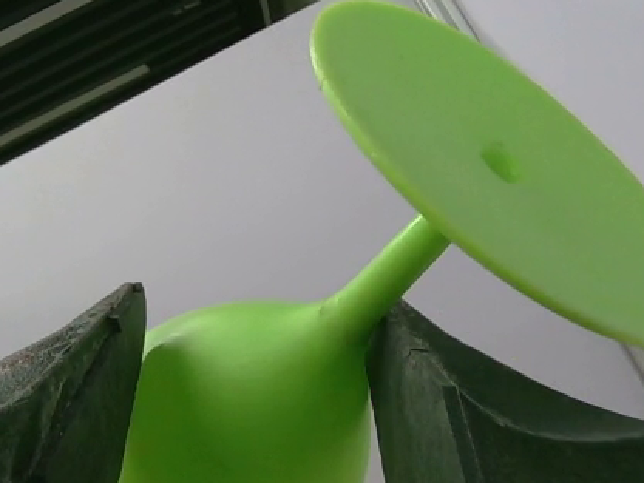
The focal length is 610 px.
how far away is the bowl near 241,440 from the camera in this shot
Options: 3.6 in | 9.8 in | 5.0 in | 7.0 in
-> 5.0 in
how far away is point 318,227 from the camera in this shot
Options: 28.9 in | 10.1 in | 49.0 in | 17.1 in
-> 28.9 in
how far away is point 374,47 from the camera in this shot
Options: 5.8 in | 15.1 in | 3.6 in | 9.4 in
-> 3.6 in
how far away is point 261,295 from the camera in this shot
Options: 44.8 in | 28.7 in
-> 28.7 in
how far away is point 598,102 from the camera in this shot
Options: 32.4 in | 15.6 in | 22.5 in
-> 22.5 in
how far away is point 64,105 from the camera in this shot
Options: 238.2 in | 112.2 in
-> 112.2 in
